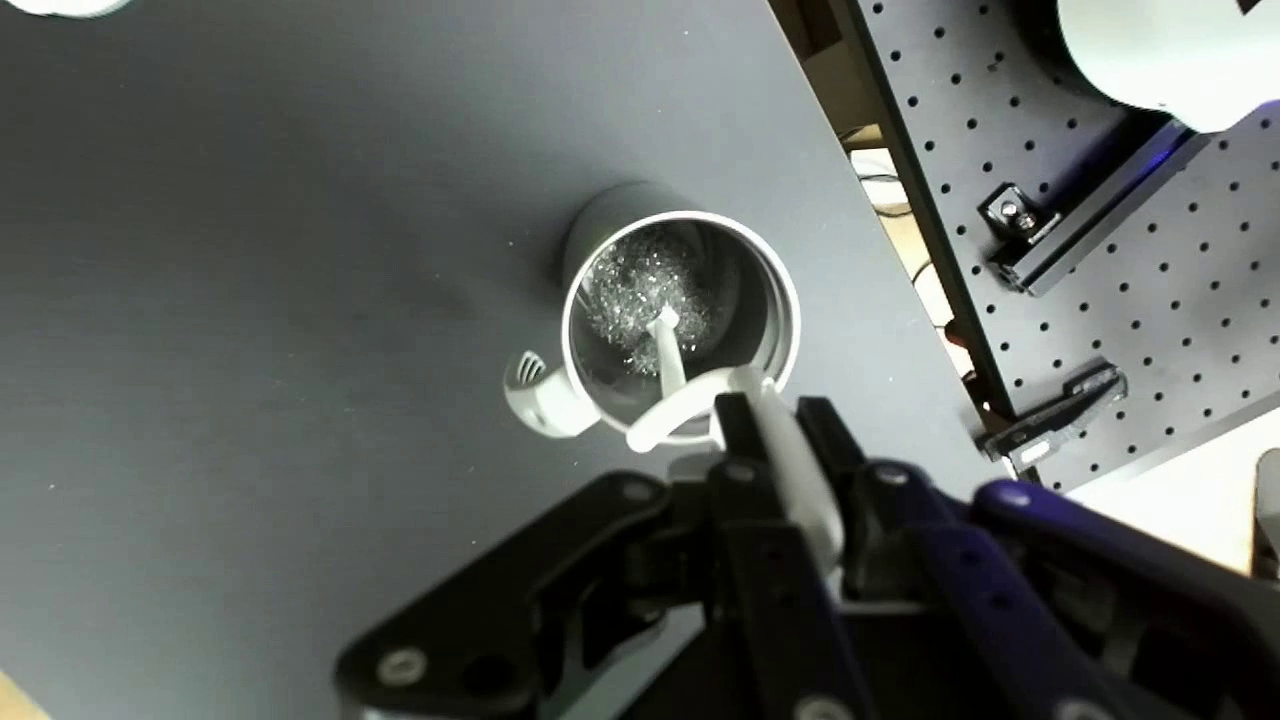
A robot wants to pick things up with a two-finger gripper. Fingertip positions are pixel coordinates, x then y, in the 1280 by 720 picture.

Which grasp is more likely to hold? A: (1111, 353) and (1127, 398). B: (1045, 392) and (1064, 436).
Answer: B

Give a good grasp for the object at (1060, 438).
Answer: [[1025, 385], [1068, 449]]

